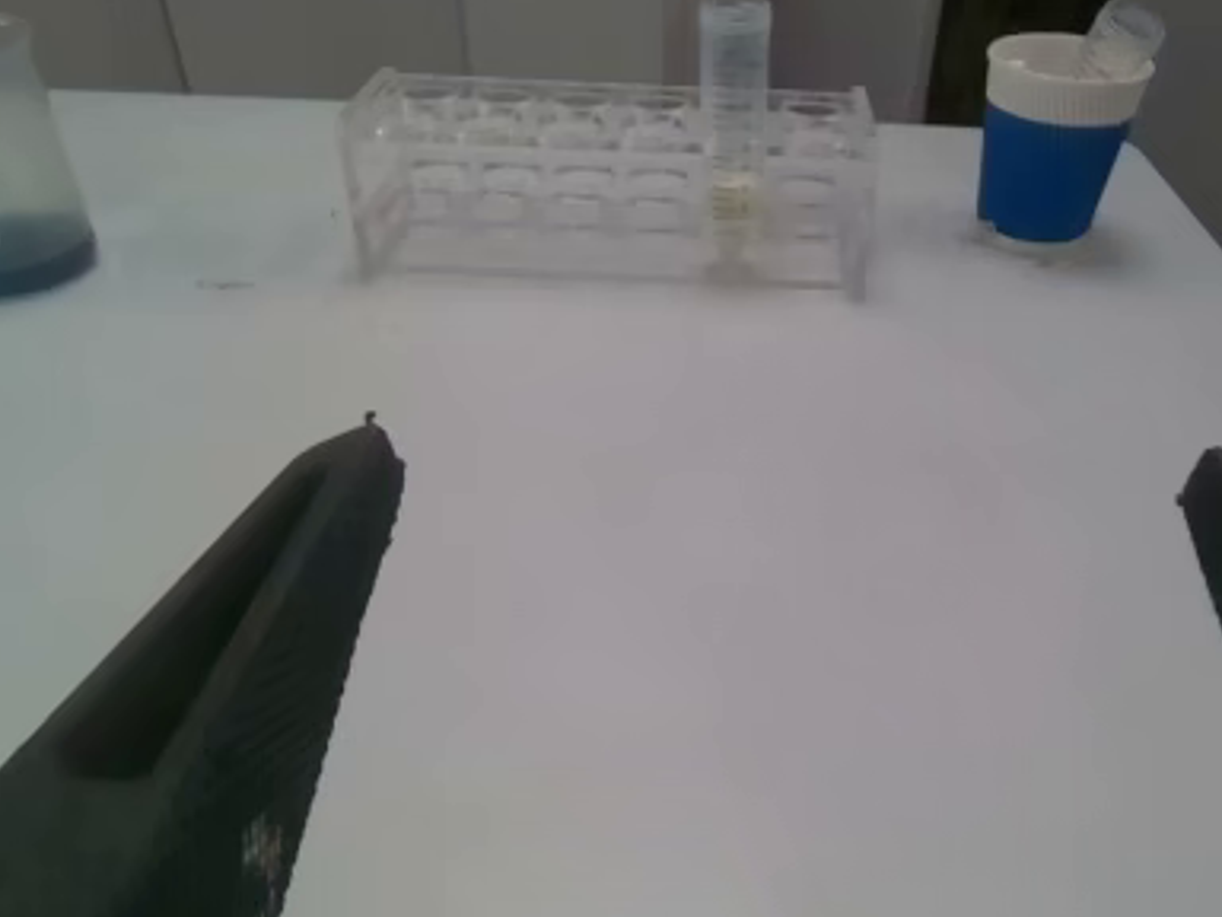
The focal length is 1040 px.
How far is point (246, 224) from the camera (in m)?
0.526
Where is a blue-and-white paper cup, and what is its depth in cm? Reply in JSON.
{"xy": [1054, 119], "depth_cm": 47.9}
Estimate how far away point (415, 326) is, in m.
0.453
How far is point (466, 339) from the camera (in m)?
0.447
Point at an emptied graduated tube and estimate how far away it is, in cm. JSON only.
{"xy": [730, 14], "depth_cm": 42.8}
